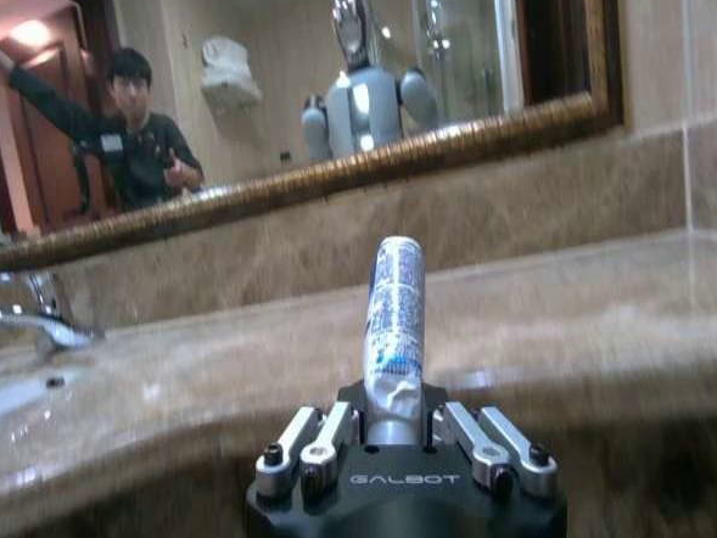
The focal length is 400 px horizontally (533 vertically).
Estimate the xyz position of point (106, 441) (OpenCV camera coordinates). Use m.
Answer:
(-0.230, 0.118, 0.364)

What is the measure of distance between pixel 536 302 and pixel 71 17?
2.854 metres

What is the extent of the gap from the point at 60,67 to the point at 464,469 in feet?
9.849

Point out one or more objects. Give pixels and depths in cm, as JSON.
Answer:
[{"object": "tube", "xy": [393, 325], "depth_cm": 22.4}]

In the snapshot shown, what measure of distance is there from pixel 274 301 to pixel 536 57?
139.9 cm

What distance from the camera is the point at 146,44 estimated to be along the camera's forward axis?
2.360m

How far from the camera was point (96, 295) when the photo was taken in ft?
2.830

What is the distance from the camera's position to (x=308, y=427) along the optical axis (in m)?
0.165

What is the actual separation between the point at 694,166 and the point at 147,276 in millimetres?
972

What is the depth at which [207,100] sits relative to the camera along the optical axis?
2.667m

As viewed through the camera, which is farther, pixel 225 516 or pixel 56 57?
pixel 56 57

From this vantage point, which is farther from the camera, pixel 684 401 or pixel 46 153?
pixel 46 153

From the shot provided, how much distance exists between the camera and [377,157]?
2.190 ft

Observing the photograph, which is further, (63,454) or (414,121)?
(414,121)

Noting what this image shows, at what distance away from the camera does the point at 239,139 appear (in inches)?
118.20

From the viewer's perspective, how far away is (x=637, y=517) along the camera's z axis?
0.316 meters

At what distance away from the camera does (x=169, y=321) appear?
819mm

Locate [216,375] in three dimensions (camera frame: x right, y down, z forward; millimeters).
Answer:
(-161, 90, 449)
